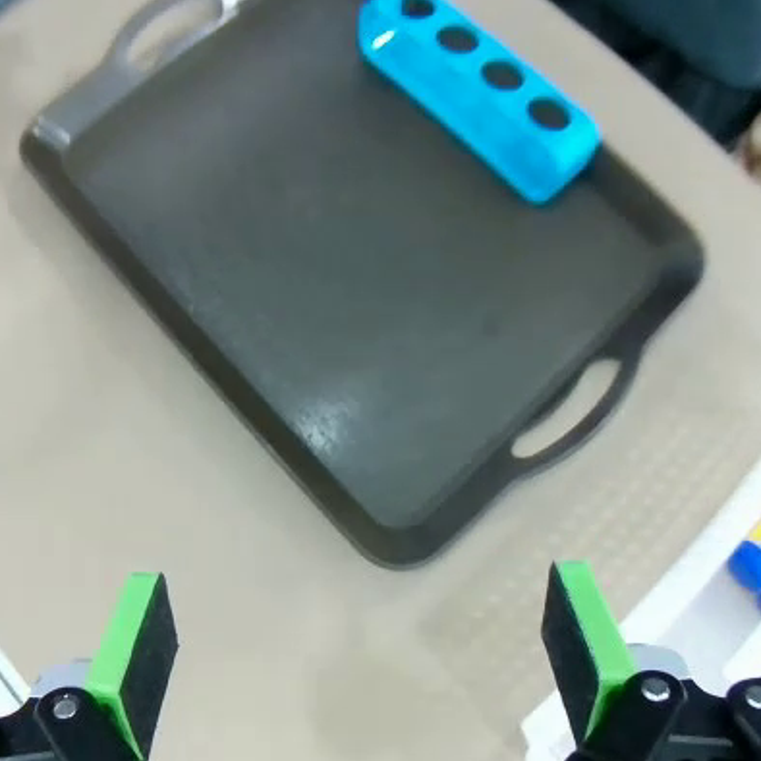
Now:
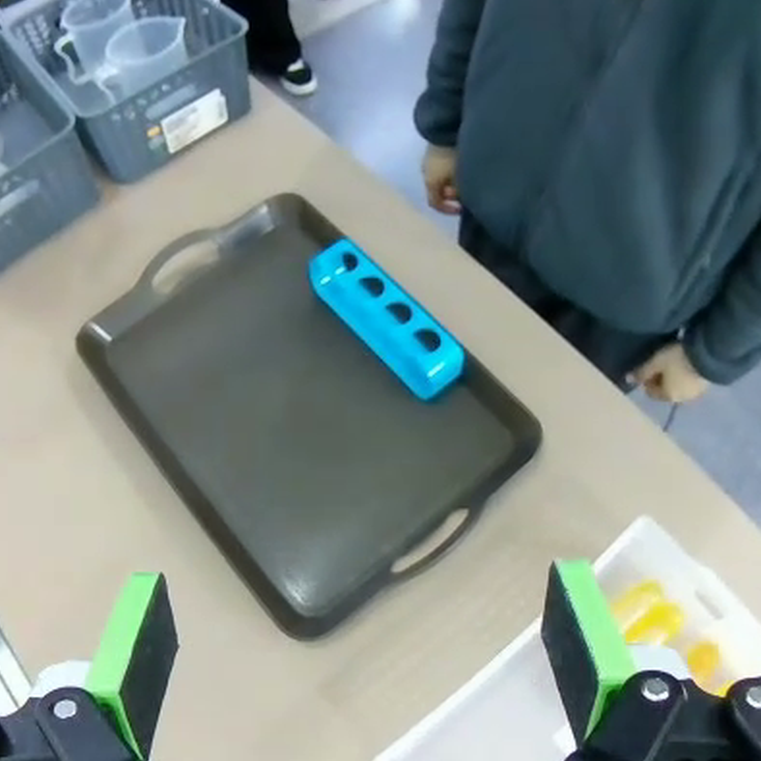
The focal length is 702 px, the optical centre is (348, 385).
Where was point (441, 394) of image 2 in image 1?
[560, 196]
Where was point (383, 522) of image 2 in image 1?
[495, 380]
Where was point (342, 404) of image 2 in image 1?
[420, 210]
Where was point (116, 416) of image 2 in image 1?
[85, 248]
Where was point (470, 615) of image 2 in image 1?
[621, 509]
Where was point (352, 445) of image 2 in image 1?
[440, 268]
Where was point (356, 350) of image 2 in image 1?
[431, 136]
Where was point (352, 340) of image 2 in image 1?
[424, 123]
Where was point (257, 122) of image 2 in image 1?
out of view
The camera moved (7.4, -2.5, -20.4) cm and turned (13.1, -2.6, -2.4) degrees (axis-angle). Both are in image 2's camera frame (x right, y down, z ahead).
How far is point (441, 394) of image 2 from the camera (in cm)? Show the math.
Same point in image 1: (560, 196)
Lens distortion: too large to triangulate
Depth ≈ 64.8 cm
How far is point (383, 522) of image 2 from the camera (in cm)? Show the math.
Same point in image 1: (495, 380)
Lens distortion: small
With the camera's turn undone = (495, 380) rotated by (-13.1, 2.6, 2.4) degrees = (530, 551)
Shift in x = 530 − 383 = 147 px
Pixels from centre = 530 − 348 = 182 px
Depth = (focal length × move right − pixels from centre × move ahead) / shift = (702 × 7.4 − 182 × (-20.4)) / 147 = (5194.8 − (-3712.8)) / 147 = 8907.6 / 147 = 60.6 cm
